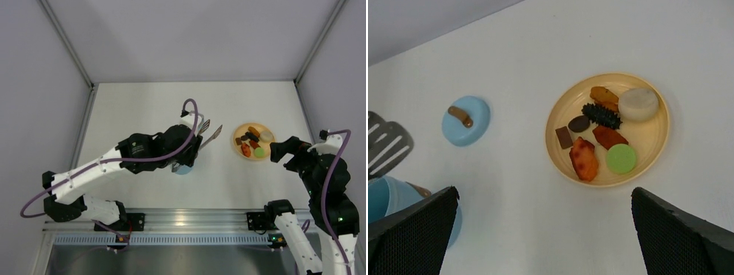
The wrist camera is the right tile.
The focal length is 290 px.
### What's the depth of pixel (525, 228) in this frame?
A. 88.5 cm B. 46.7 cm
B. 46.7 cm

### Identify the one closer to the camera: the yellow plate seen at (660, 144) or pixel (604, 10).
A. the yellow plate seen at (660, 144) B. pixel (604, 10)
A. the yellow plate seen at (660, 144)

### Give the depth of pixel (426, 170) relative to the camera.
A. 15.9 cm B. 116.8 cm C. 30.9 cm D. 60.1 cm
D. 60.1 cm

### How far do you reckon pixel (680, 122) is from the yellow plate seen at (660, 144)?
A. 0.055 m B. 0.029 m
A. 0.055 m

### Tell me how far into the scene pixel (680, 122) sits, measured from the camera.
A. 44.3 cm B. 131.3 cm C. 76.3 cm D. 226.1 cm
A. 44.3 cm

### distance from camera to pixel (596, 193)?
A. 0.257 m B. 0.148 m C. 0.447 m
C. 0.447 m

